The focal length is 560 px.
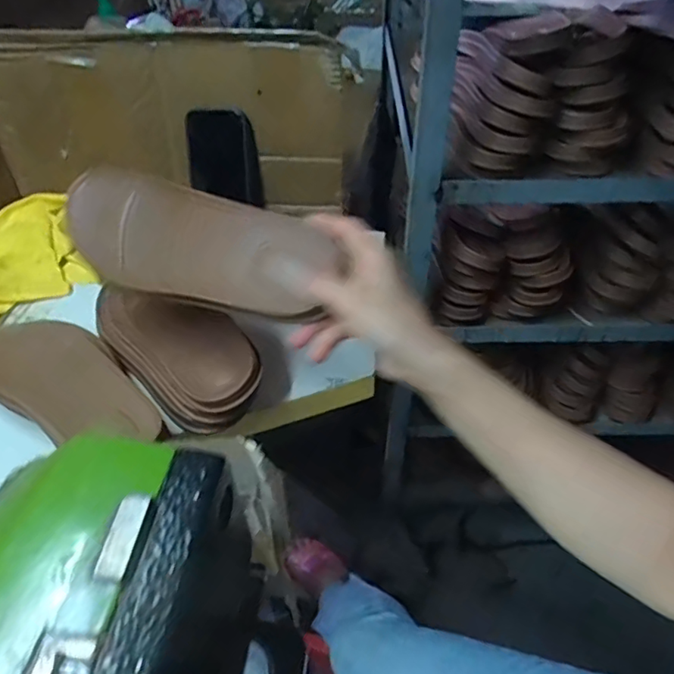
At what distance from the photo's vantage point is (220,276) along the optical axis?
43.1 centimetres

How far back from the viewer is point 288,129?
0.71 meters

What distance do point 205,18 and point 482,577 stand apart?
4.640ft

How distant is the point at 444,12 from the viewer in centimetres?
50.8

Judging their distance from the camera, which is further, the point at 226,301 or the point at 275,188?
the point at 275,188

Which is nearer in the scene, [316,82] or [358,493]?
[316,82]

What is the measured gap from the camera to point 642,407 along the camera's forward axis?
3.148ft

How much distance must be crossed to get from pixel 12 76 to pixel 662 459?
3.867 ft

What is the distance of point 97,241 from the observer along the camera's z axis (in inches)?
18.68

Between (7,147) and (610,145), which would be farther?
(7,147)

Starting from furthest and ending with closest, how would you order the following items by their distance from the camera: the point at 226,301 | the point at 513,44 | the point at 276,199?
the point at 276,199
the point at 513,44
the point at 226,301

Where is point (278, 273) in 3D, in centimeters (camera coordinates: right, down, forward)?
(-4.5, -4.9, 42.5)

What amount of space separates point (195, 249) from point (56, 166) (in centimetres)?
48.6

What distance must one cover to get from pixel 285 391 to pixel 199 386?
0.307 ft

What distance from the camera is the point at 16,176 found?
0.81m

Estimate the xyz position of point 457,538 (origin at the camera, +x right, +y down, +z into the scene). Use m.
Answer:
(0.274, 0.460, 1.270)

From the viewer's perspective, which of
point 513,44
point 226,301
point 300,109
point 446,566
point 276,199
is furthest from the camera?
point 446,566

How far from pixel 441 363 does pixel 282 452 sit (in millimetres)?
1014

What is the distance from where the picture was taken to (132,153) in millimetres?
777

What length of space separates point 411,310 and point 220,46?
46.2 cm

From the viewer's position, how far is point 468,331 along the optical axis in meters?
0.82

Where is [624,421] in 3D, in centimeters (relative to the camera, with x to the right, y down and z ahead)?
(50.1, 14.7, 97.1)

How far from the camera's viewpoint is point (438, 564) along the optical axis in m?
1.21
